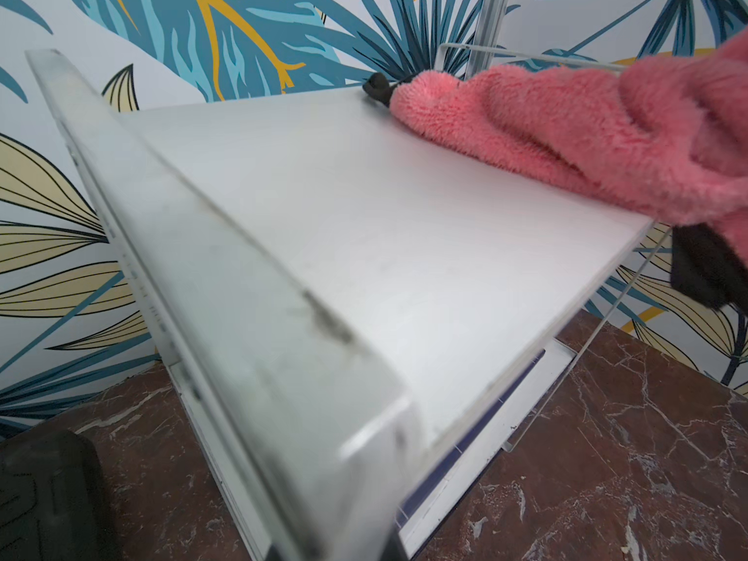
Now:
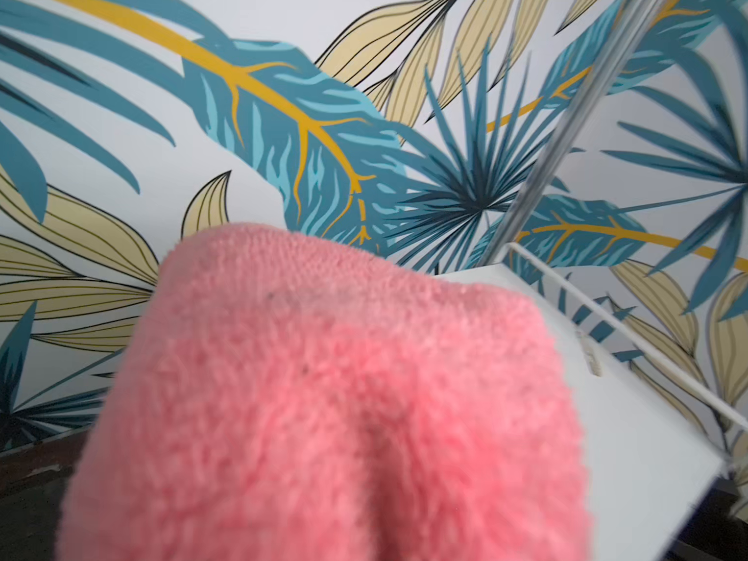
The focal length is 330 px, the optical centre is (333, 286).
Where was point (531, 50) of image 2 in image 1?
out of view
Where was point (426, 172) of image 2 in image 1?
[360, 55]
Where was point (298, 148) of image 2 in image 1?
[204, 29]
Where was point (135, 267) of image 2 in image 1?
[54, 203]
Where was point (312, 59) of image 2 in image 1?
out of view
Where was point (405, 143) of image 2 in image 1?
[327, 18]
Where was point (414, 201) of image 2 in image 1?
hidden
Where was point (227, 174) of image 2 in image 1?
[129, 68]
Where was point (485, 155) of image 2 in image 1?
[419, 29]
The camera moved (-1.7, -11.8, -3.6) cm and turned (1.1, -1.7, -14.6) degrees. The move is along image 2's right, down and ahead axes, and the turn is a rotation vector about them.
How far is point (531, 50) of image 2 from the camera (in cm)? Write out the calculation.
Match in image 1: out of view, so can't triangulate
Depth: about 48.5 cm
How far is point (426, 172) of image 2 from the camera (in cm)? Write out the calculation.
Match in image 1: (360, 55)
Lens distortion: small, but non-square pixels can throw off triangulation
Depth: about 53.2 cm
